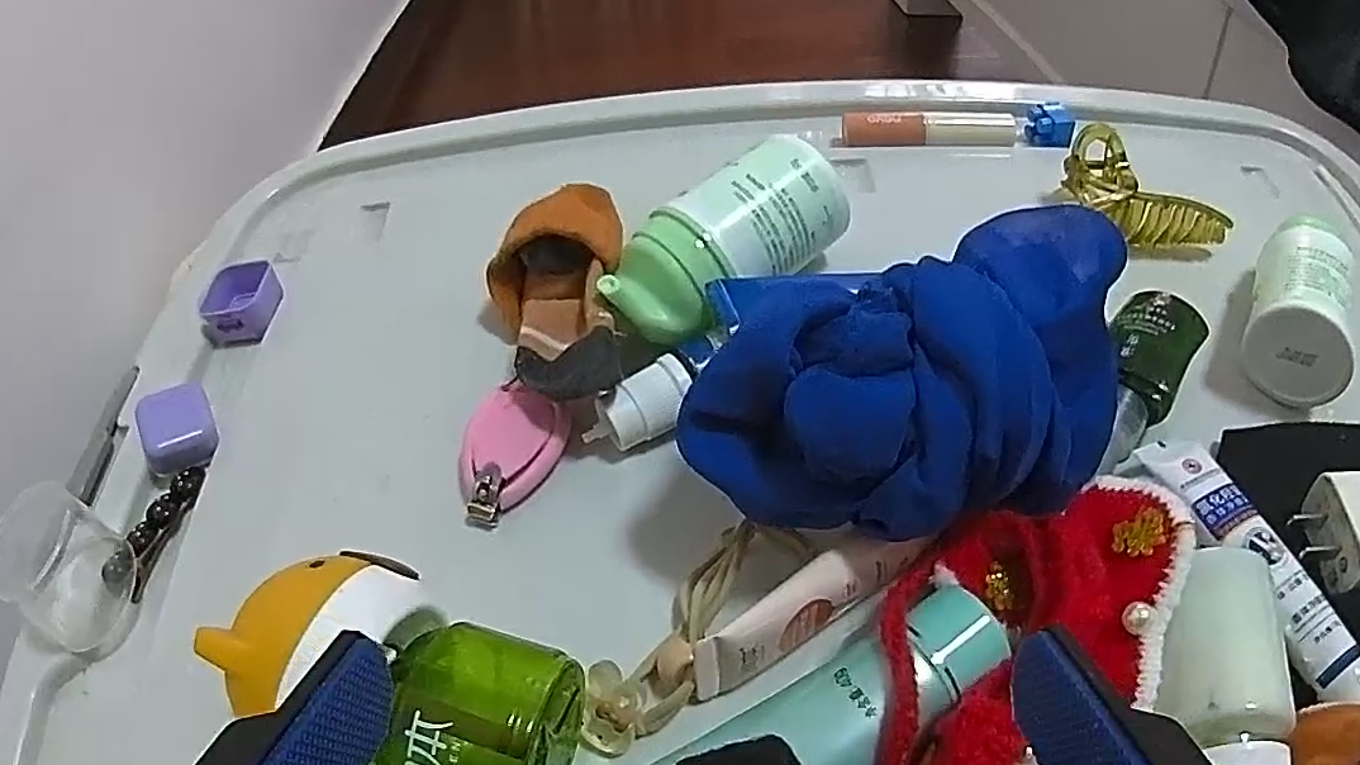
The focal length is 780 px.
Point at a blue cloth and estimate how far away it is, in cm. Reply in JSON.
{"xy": [914, 400], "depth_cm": 17.0}
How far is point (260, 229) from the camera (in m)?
0.347
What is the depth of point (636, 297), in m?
0.248
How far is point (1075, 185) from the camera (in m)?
0.292
